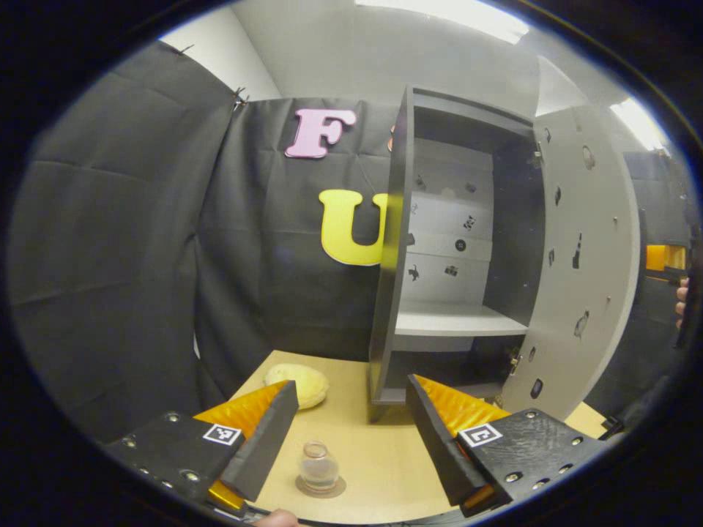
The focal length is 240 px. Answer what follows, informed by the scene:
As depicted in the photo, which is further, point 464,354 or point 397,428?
point 464,354

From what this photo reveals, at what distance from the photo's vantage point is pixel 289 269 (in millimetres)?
878

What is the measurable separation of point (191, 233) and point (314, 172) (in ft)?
1.915

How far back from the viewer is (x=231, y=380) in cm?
90.8

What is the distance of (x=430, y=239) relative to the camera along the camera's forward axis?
0.727 meters

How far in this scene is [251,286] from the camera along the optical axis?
875mm

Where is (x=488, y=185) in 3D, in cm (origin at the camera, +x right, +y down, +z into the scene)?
(49.8, -32.5, 70.2)

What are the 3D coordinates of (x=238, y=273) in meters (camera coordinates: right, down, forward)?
(-0.453, 0.043, 0.860)

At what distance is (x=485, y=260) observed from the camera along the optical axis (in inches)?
28.09

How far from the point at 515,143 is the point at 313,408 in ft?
3.652

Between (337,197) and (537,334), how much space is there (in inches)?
33.24

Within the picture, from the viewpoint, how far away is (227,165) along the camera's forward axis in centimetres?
83.4

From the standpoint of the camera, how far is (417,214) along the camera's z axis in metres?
0.729

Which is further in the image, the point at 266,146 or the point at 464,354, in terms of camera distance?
the point at 266,146

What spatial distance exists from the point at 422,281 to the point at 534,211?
1.423ft

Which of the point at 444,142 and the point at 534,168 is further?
the point at 444,142

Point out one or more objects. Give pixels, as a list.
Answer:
- light wooden counter (384, 453)

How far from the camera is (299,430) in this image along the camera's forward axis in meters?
0.467
